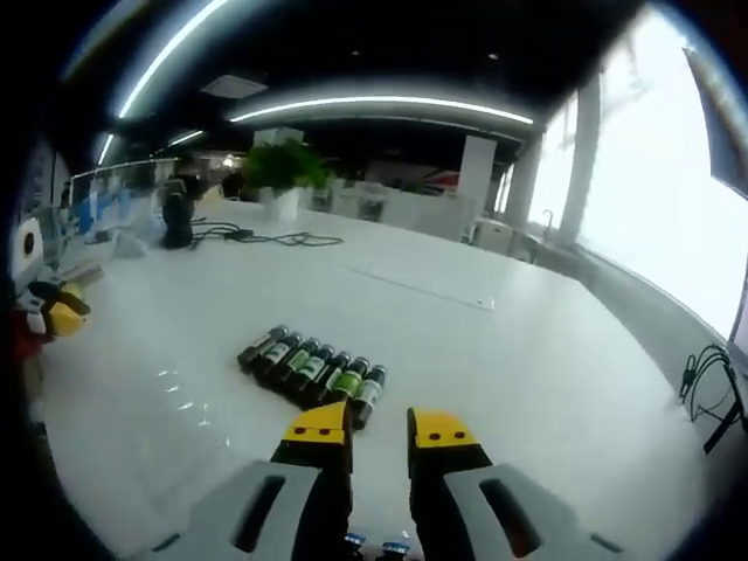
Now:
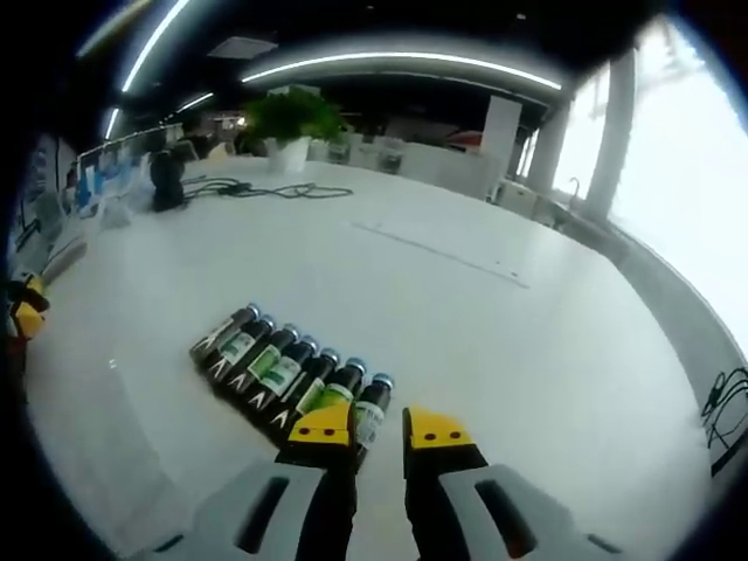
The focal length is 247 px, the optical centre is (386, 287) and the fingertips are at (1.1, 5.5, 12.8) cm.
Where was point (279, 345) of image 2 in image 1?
[308, 350]
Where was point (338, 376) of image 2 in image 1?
[351, 367]
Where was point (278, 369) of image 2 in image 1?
[310, 364]
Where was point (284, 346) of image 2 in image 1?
[311, 351]
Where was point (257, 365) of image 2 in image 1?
[294, 362]
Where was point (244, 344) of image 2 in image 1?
[282, 349]
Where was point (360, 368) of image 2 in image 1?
[365, 363]
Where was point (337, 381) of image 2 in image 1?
[351, 369]
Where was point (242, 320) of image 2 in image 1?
[277, 335]
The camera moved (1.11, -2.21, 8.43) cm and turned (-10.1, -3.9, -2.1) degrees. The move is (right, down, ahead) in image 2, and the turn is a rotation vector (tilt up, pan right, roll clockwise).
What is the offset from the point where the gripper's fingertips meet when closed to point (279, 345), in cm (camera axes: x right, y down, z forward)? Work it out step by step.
Same point in image 1: (308, 350)
Lens distortion: small
Corrected for the turn = (308, 350) rotated by (10.1, 3.9, 2.1) degrees = (327, 302)
Shift in x = 327 − 279 = 48 px
Pixels from centre = 327 − 386 = -59 px
Depth = (focal length × move right − pixels from centre × move ahead) / shift = (247 × 1.11 − (-59) × 8.43) / 48 = (274.17 − (-497.37)) / 48 = 771.54 / 48 = 16.1 cm
Right of the camera ≈ -7.6 cm
Down from the camera ≈ 4.1 cm
From the fingertips = (right, down, depth) − fingertips = (-7.6, 4.1, 16.1) − (1.1, 5.5, 12.8) = (-8.7, -1.4, 3.3) cm
Between the fingers? no
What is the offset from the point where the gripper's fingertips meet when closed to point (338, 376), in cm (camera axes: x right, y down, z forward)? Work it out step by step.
Same point in image 1: (351, 367)
Lens distortion: small
Corrected for the turn = (351, 367) rotated by (10.1, 3.9, 2.1) degrees = (367, 320)
Shift in y = 320 − 376 = -56 px
Pixels from centre = 320 − 287 = 33 px
Depth = (focal length × move down − pixels from centre × move ahead) / shift = (247 × (-2.21) − 33 × 8.43) / (-56) = (-545.87 − 278.19) / (-56) = -824.06 / (-56) = 14.7 cm
Right of the camera ≈ -3.0 cm
Down from the camera ≈ 5.7 cm
From the fingertips = (right, down, depth) − fingertips = (-3.0, 5.7, 14.7) − (1.1, 5.5, 12.8) = (-4.1, 0.2, 1.9) cm
Between the fingers? no
